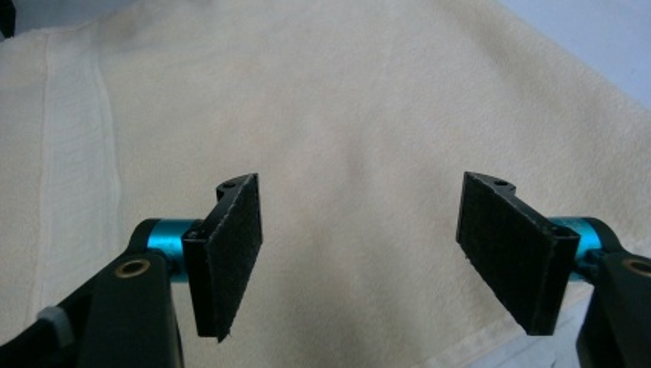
depth from camera for the towel located at 346,98
Give it in millimeters. Format: JSON
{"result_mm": 220}

the depth at the spot at pixel 275,327? Give it in millimeters. Format: JSON
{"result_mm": 149}

How distant is the spot at pixel 538,333 from the towel located at 346,98? Give it in millimeters. Format: JSON
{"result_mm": 175}

What's the z-distance of the spot at pixel 598,256 from the camera? Give it in millimeters. Format: JSON
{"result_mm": 69}

From the camera, how far is the spot at pixel 475,247? Give it in millimeters. Format: JSON
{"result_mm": 97}

Work out which of the spot at pixel 177,121 and the spot at pixel 594,161 is closer to the camera. Format: JSON
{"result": "spot at pixel 594,161"}

